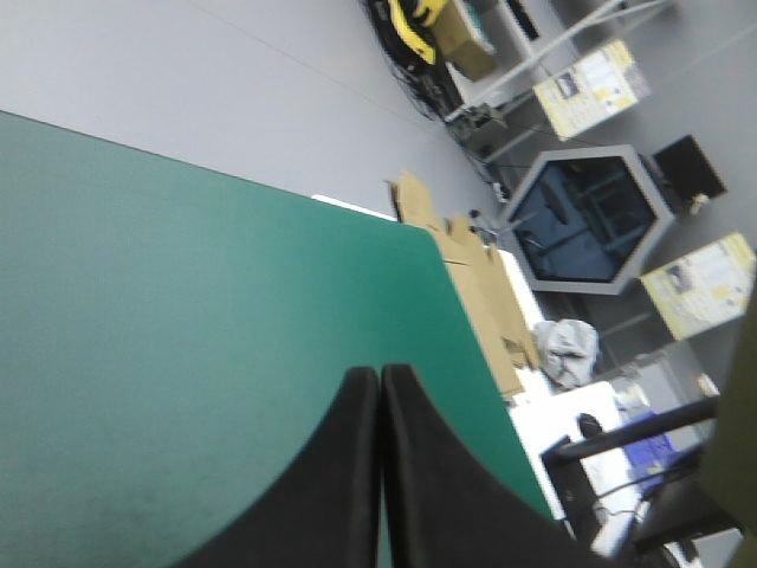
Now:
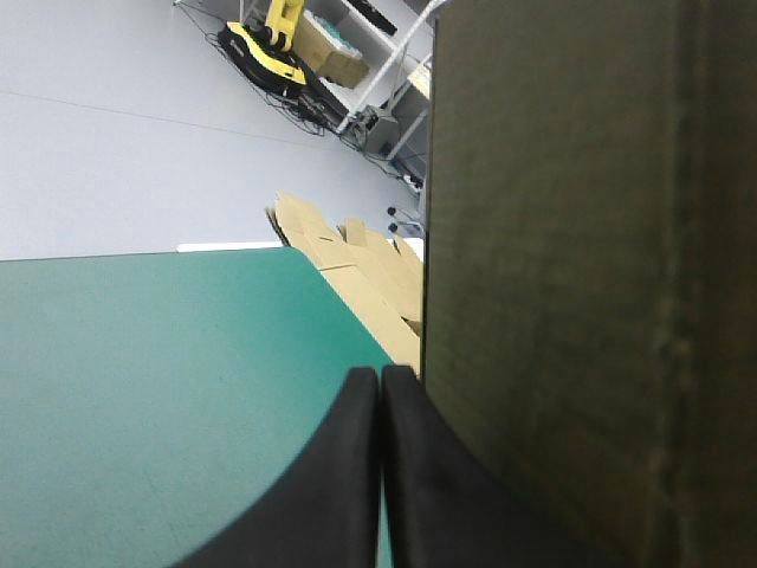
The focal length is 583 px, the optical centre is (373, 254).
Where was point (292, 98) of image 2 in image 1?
[415, 75]
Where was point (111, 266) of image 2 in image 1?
[289, 204]
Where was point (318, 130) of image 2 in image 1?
[429, 113]
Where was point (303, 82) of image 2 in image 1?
[430, 62]
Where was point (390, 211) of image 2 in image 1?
[473, 213]
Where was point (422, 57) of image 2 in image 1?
[555, 71]
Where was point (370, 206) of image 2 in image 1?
[457, 203]
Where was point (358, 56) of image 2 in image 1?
[491, 51]
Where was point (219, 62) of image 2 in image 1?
[361, 19]
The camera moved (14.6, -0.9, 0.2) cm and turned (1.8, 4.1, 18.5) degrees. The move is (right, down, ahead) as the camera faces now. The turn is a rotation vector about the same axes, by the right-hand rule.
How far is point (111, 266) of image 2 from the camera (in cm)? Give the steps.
Same point in image 1: (289, 204)
Lens distortion: small
Corrected for the turn = (289, 204) rotated by (-1.8, -4.1, -18.5) degrees = (238, 258)
Parallax in x = 238 - 111 = 127 px
Pixels from centre = 238 - 373 = -135 px
Depth = (focal length × move right - pixels from centre × move ahead) / parallax = (583 × 14.6 - (-135) × 0.2) / 127 = (8511.8 - (-27)) / 127 = 8538.8 / 127 = 67.2 cm
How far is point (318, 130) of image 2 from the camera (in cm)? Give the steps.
Same point in image 1: (429, 113)
Lens distortion: small
Corrected for the turn = (429, 113) rotated by (-1.8, -4.1, -18.5) degrees = (343, 128)
Parallax in x = 343 - 318 = 25 px
Pixels from centre = 343 - 373 = -30 px
Depth = (focal length × move right - pixels from centre × move ahead) / parallax = (583 × 14.6 - (-30) × 0.2) / 25 = (8511.8 - (-6)) / 25 = 8517.8 / 25 = 340.7 cm
